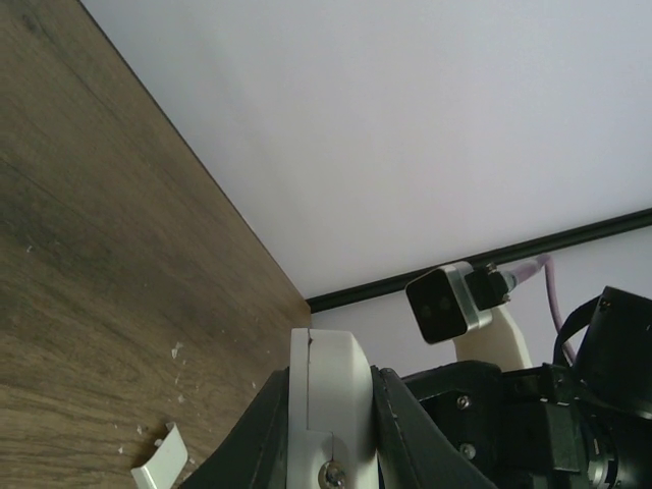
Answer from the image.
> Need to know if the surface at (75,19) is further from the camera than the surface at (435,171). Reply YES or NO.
NO
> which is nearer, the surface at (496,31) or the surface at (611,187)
the surface at (496,31)
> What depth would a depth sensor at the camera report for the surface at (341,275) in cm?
about 91.5 centimetres
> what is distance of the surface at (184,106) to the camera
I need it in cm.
about 53.5 centimetres
